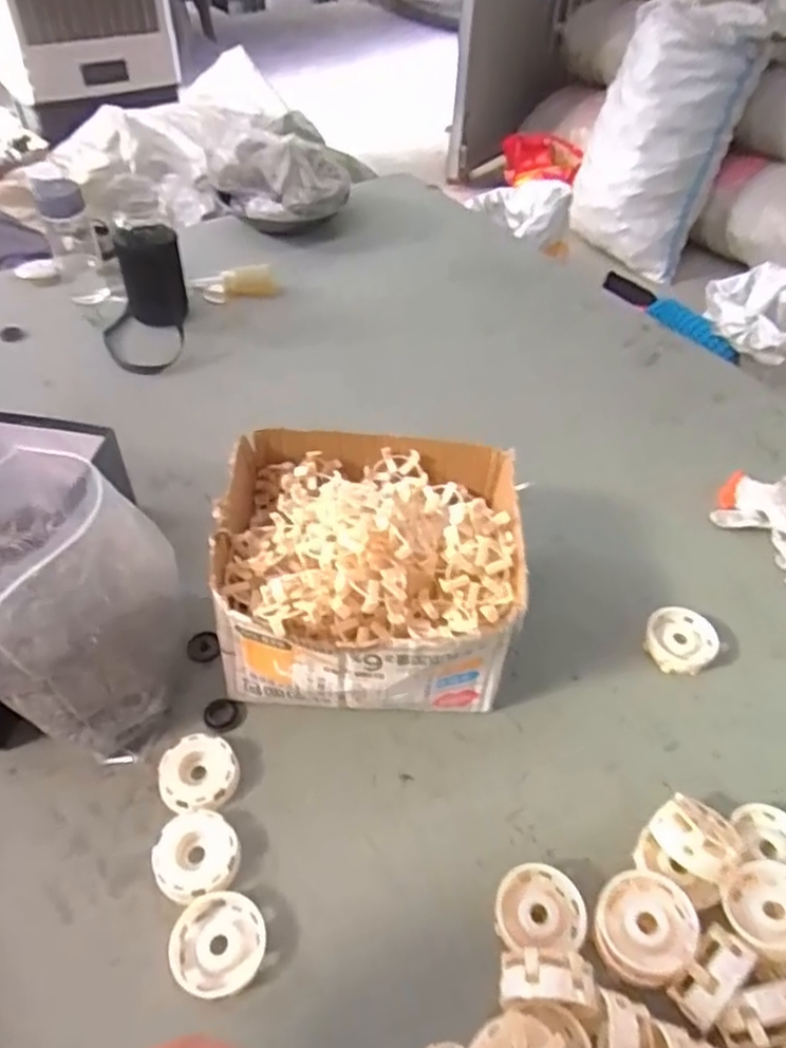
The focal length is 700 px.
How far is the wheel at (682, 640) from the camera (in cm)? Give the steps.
Endpoints: (644, 642), (721, 642)
Actual size: about 8.2 cm
Size in pixels = 721 - 644 = 77 px
Distance from the camera = focal length * actual size / size in pixels = 700 * 8.2 / 77 = 74.5 cm
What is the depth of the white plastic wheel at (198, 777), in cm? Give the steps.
Endpoints: (157, 773), (240, 773)
Actual size: about 7.3 cm
Size in pixels = 240 - 157 = 83 px
Distance from the camera = focal length * actual size / size in pixels = 700 * 7.3 / 83 = 61.6 cm
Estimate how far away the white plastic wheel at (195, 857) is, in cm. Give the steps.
Endpoints: (188, 812), (188, 904)
Actual size: about 7.6 cm
Size in pixels = 904 - 812 = 92 px
Distance from the camera = focal length * actual size / size in pixels = 700 * 7.6 / 92 = 57.8 cm
